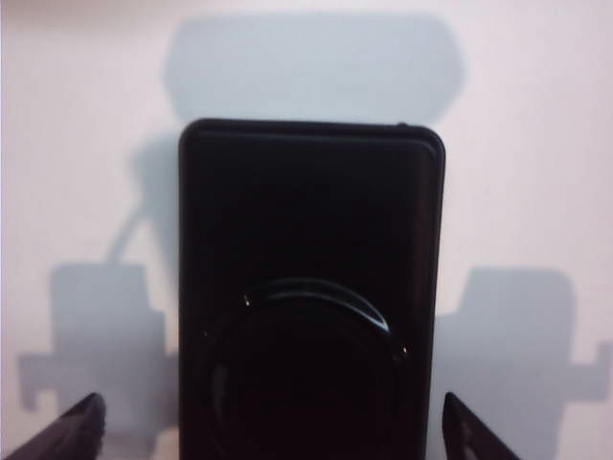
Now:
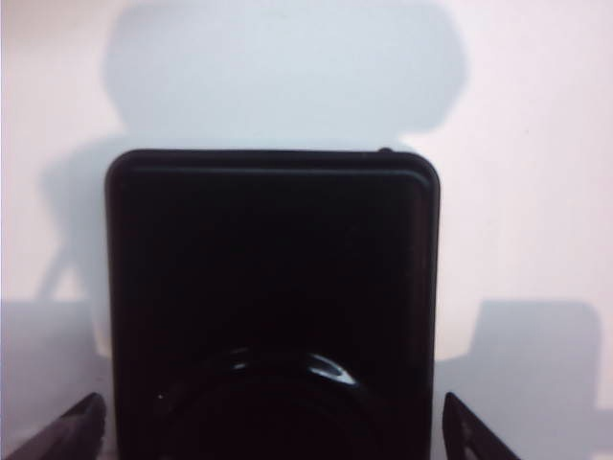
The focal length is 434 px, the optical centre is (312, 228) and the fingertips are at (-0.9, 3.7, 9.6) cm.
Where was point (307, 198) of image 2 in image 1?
[338, 161]
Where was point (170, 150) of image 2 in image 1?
[231, 120]
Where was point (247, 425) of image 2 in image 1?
[281, 343]
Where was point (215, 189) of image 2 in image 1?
[266, 151]
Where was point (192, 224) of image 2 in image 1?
[246, 179]
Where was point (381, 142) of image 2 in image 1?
[398, 119]
